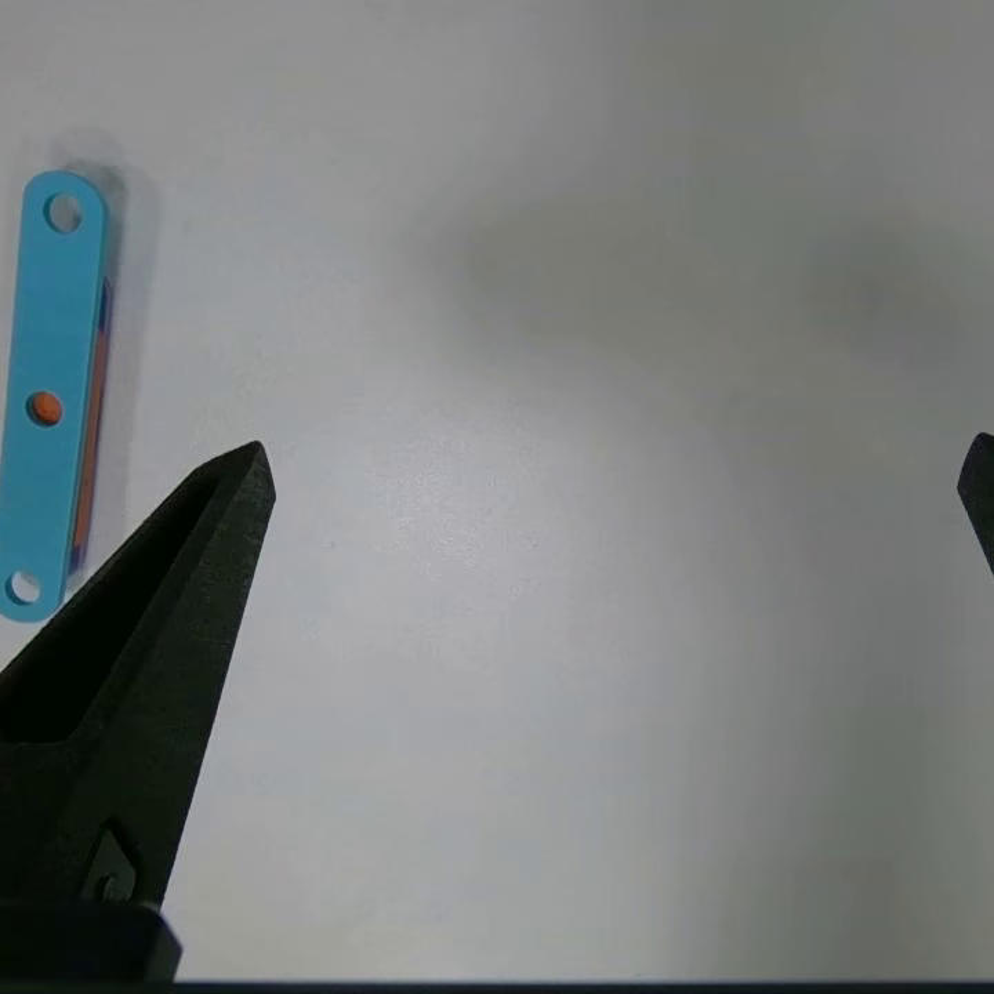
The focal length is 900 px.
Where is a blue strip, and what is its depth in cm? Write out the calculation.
Location: (60, 280)
Edge pixels: (28, 620), (71, 173)
Apparent size = √((71 - 28)² + (620 - 173)²) = 449 px
Physical size ≈ 11.9 cm
Distance = focal length × physical size / apparent size = 900 × 11.9 / 449 = 23.9 cm
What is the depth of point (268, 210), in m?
0.23
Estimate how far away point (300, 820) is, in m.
0.27
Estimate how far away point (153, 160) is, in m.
0.23
